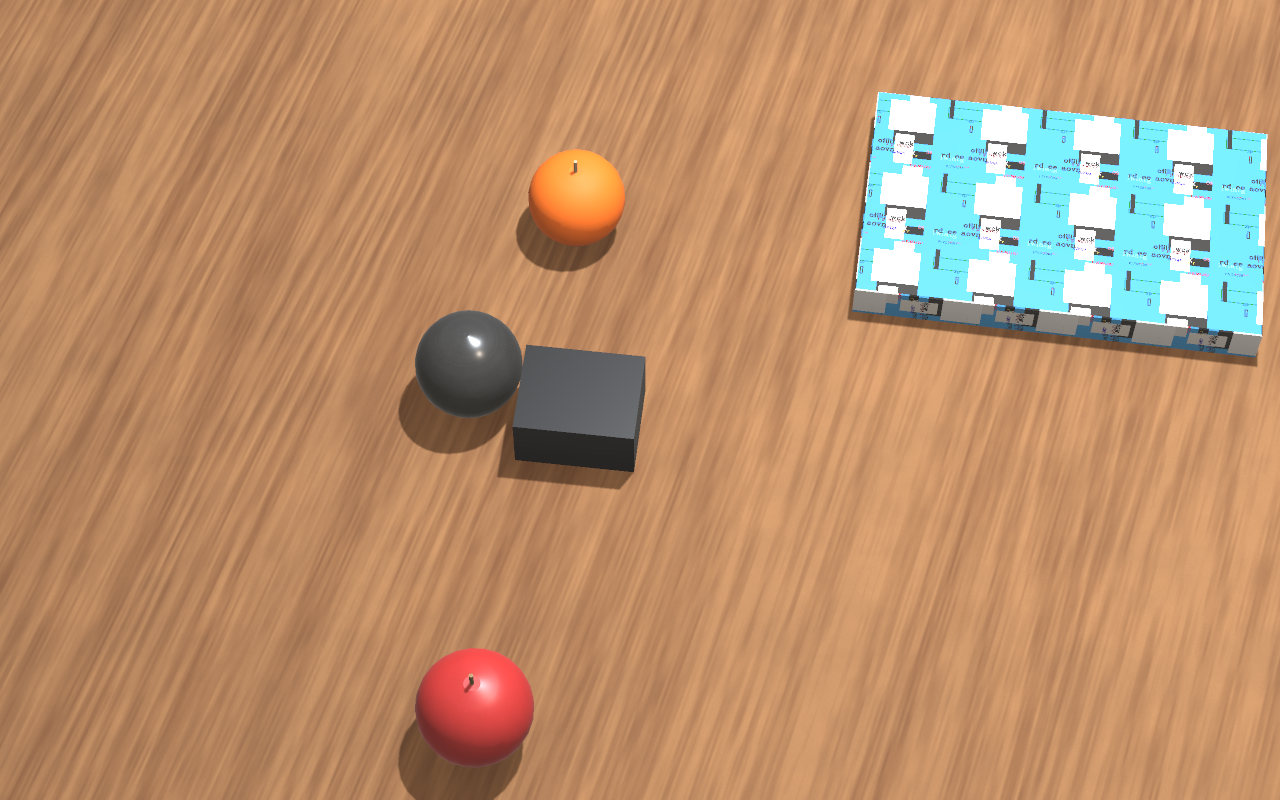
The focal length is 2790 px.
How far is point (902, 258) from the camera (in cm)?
177.7
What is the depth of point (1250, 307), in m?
1.757
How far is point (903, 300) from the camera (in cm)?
176.7
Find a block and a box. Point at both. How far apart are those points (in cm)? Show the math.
Block: pixel (579, 408), depth ≈ 170.1 cm
Box: pixel (1064, 224), depth ≈ 179.1 cm
Offset in the image plane ≈ 33.2 cm
Depth offset = 179.1 - 170.1 = 9.0 cm
Distance = √(offset in the image plane² + depth offset²) = √(33.2² + 9.0²) = 34.4 cm
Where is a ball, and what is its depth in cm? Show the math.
Position in the image: (468, 364)
Edge pixels: (415, 364), (522, 364)
Size in the image = 522 - 415 = 107 px
Physical size ≈ 6.5 cm
Distance from the camera = focal length × physical size / size in the image = 2790 × 6.5 / 107 = 169.5 cm
